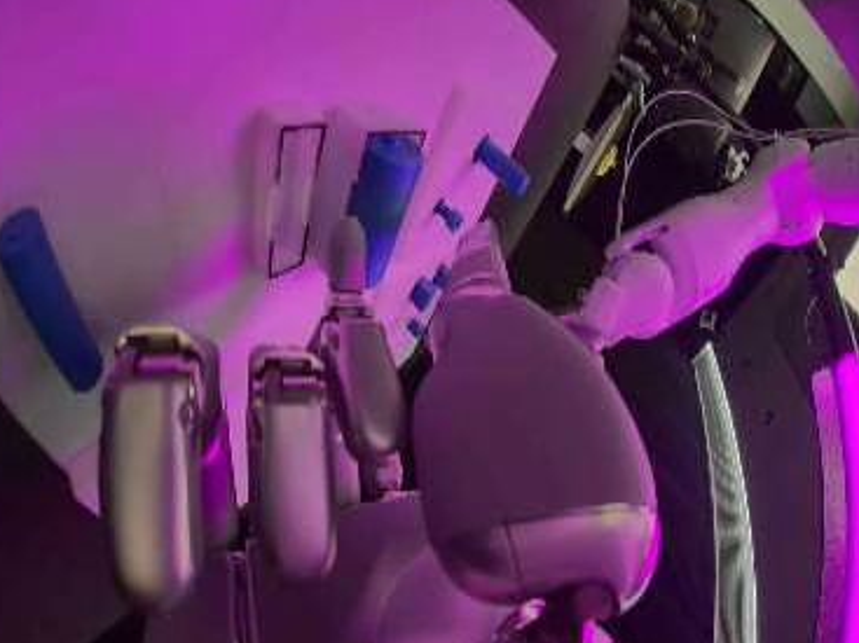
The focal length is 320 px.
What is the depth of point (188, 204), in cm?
8.9
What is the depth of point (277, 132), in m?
0.090
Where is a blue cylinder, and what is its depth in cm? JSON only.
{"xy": [382, 202], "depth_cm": 13.0}
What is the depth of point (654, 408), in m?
1.546
